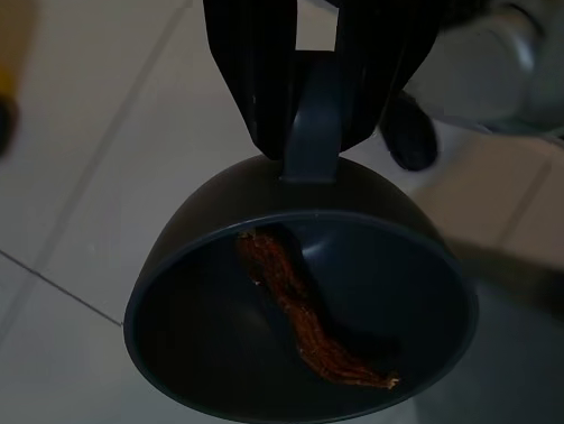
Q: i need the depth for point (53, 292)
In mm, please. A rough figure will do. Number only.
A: 696
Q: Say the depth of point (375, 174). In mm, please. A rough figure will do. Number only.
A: 108
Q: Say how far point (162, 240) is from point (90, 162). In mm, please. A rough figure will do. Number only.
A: 639
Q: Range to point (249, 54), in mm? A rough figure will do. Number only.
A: 68
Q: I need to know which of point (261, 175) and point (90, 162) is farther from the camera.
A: point (90, 162)
